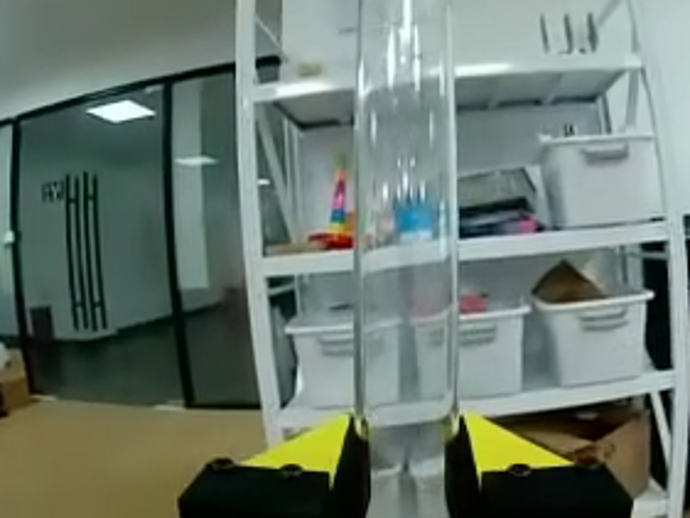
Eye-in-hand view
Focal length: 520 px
Camera distance of the surface at (42, 13)? Round it. -> about 2.9 metres
If you measured straight from the surface at (182, 106) to the surface at (42, 13) with a ruler, what would you get? Round it. -> about 1.3 metres
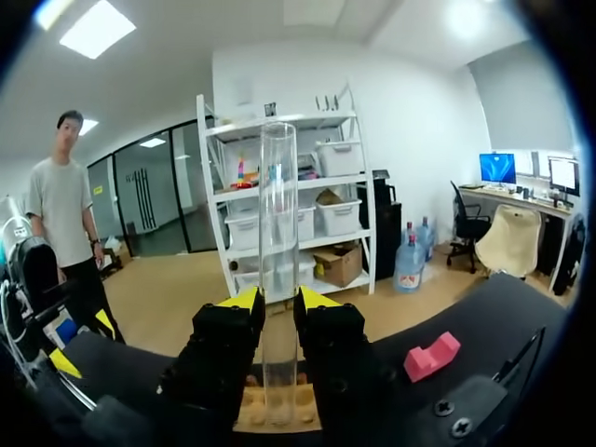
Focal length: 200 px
Camera distance of the surface at (207, 295)? Round it. -> about 1.9 metres
If you measured straight from the surface at (142, 240) to the surface at (357, 147) with a ruler, what would you get? Round it. -> about 4.0 metres
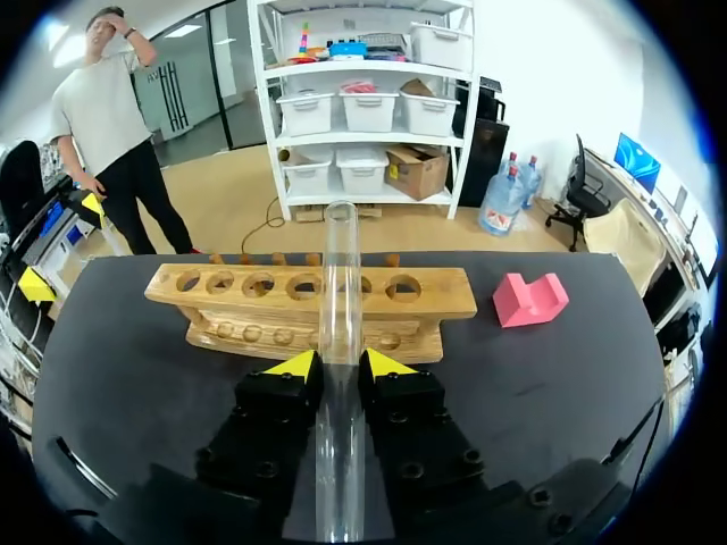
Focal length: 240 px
Camera distance of the surface at (406, 119)? Round it. -> about 1.1 metres
If you measured straight from the surface at (212, 359) to the surface at (532, 334) with a ruler, what would you get? Round it. -> about 0.3 metres
